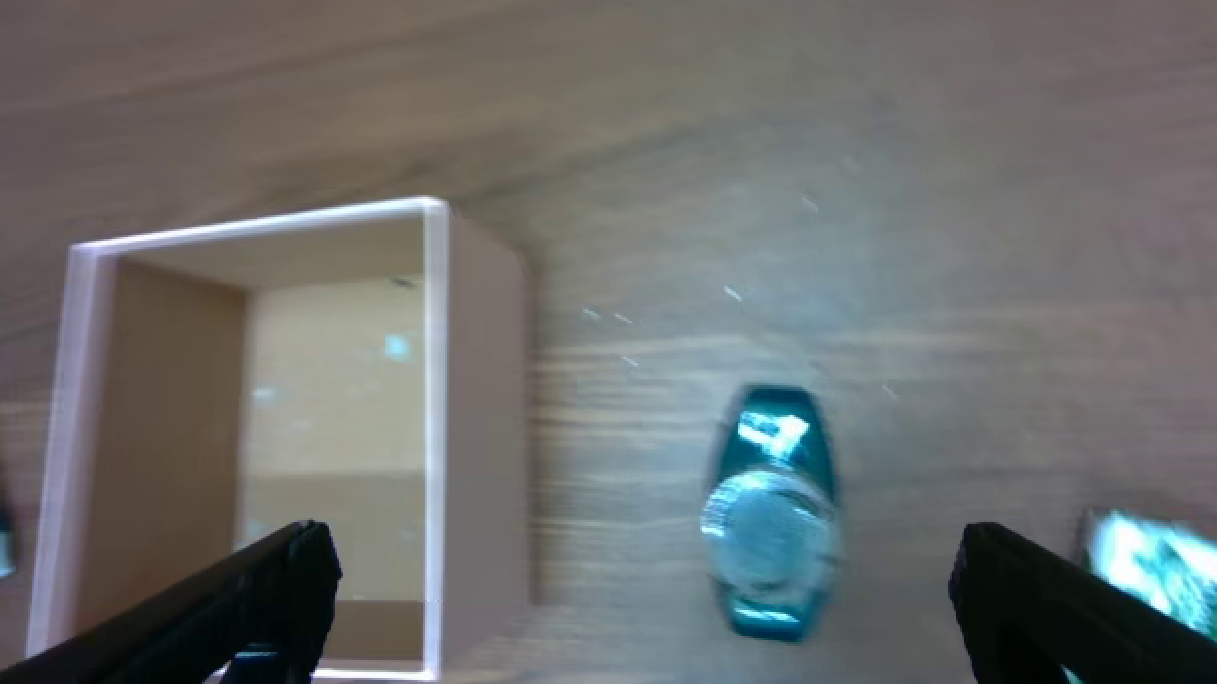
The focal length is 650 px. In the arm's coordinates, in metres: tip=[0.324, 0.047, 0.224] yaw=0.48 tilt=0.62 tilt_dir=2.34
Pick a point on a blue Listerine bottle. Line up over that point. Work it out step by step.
Blue Listerine bottle: pixel (768, 522)
Spot straight below the gripper: (731, 467)
Offset right in the picture ~ 0.018 m
Offset up in the picture ~ -0.003 m
Picture right, in the arm's axes = (cos(yaw), sin(yaw)) = (cos(0.48), sin(0.48)) = (0.887, 0.462)
Picture up, in the arm's axes = (-sin(yaw), cos(yaw)) = (-0.462, 0.887)
Move = offset right * picture right + offset up * picture up = 0.018 * (0.887, 0.462) + (-0.003) * (-0.462, 0.887) = (0.017, 0.006) m
New position = tip + move = (0.324, 0.047) + (0.017, 0.006) = (0.341, 0.053) m
Length of the move = sqrt(0.017**2 + 0.006**2) = 0.018 m
Lined up before the move (within 0.02 m)? 0.018 < 0.02, so yes
